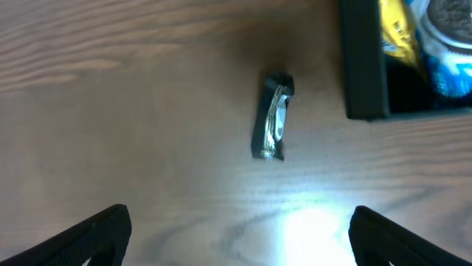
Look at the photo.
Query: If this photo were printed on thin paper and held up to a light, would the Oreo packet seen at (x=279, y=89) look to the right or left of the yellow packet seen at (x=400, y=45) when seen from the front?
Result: left
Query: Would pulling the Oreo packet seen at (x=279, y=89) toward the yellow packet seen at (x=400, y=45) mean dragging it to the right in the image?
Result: yes
